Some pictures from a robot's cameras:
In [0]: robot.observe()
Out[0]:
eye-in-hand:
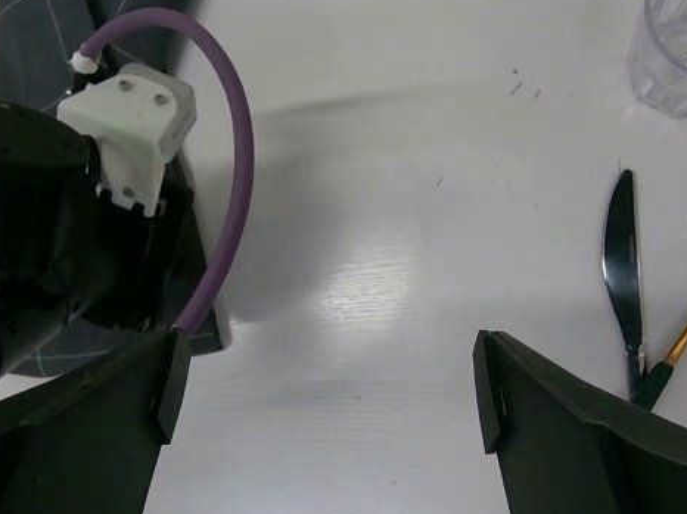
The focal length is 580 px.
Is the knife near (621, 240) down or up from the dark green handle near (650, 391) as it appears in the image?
up
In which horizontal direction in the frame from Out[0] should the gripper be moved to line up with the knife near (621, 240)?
right
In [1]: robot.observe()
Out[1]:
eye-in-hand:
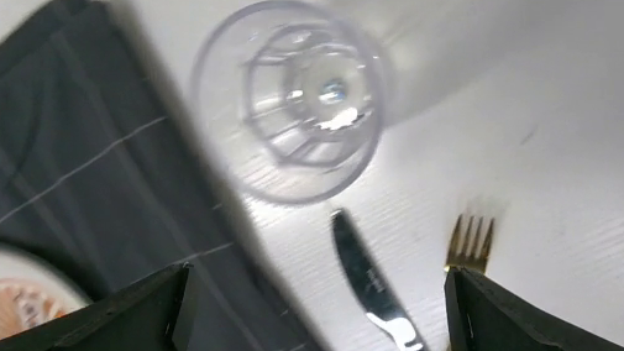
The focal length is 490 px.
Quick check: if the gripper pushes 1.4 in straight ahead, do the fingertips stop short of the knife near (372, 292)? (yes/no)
yes
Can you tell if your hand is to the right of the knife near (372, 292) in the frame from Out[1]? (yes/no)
no
